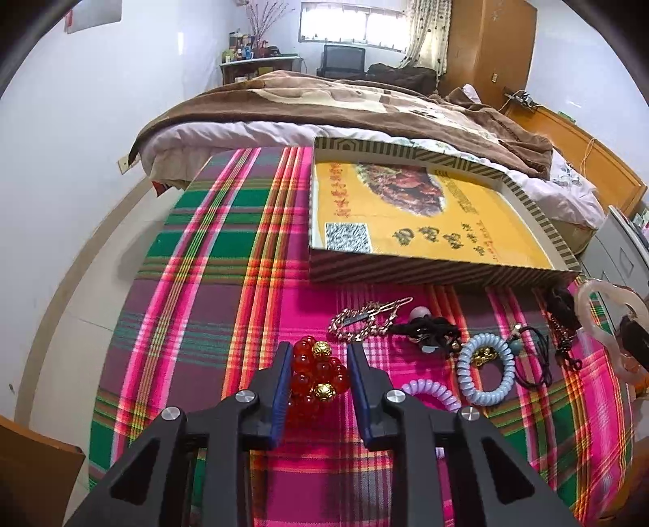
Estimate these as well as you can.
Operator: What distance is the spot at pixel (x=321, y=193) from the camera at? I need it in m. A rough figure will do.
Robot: About 0.26 metres from the camera.
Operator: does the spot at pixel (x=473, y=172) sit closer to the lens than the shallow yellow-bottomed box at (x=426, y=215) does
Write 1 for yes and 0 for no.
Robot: 0
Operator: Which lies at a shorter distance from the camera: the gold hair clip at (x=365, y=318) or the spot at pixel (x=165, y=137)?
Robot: Looks like the gold hair clip at (x=365, y=318).
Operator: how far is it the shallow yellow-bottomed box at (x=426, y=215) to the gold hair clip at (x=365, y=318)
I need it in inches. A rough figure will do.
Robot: Roughly 6 inches.
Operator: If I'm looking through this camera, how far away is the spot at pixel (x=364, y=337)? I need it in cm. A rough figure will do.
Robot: Somewhere near 16 centimetres.
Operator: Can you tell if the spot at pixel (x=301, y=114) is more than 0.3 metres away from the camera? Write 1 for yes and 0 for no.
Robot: 1
